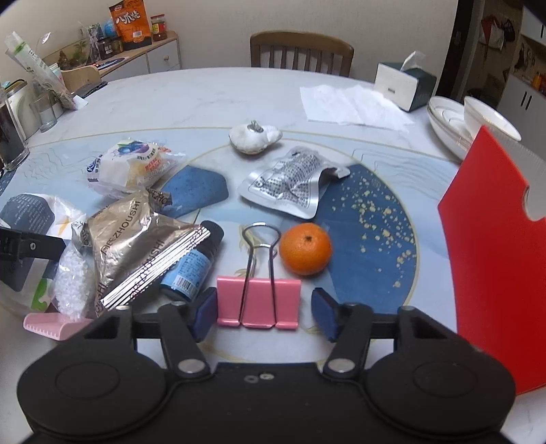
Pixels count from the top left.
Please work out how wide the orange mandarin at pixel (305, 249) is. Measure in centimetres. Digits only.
3.6
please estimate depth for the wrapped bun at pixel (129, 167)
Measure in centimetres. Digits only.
19.2
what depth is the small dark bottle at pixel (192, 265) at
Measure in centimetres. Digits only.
16.0
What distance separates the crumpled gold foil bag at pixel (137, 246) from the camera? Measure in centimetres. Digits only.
15.2
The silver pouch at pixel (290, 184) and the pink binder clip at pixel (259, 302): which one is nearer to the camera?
pink binder clip
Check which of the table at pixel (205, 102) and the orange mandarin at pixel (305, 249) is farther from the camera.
table
